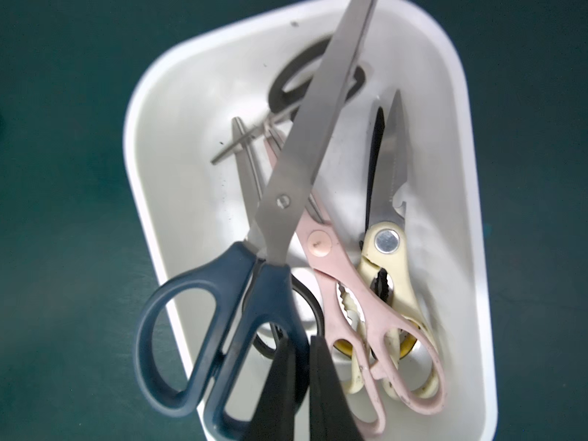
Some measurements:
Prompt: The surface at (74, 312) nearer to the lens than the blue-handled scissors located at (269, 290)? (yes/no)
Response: no

